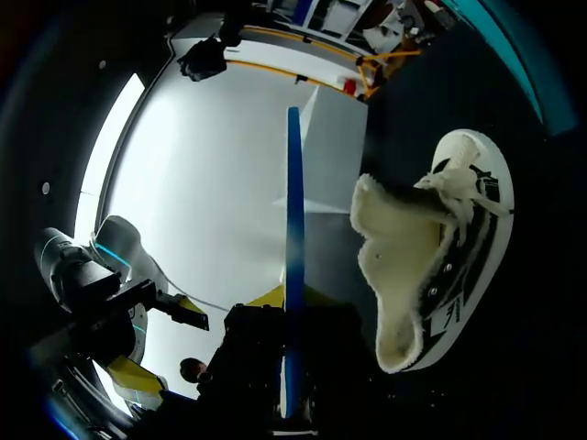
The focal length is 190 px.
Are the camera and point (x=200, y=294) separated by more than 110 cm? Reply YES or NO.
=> YES.
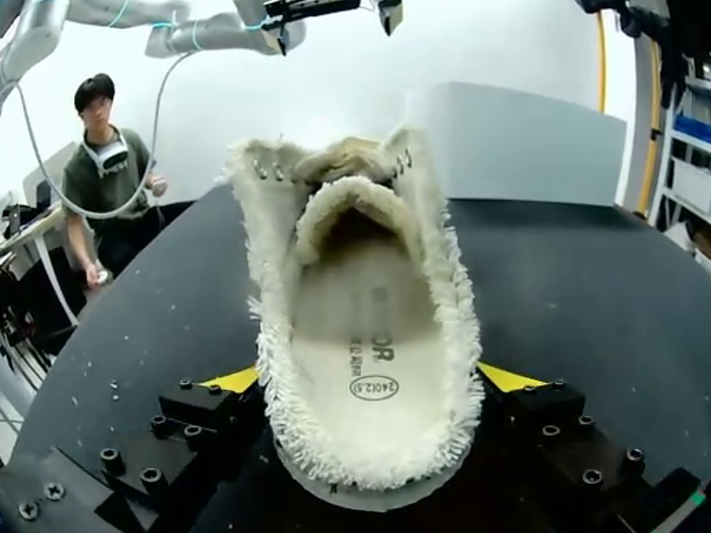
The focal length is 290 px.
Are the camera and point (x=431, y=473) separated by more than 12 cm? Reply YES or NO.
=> NO.
